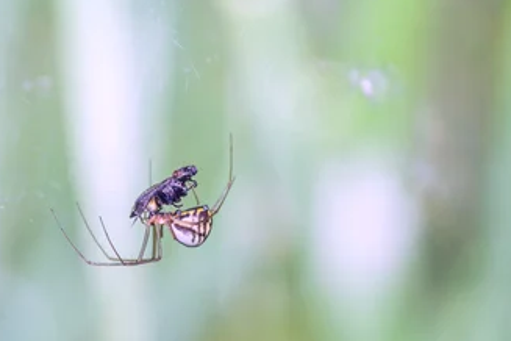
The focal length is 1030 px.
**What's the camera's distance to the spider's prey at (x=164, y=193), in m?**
0.084 m

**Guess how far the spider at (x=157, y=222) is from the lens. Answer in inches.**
3.5 in

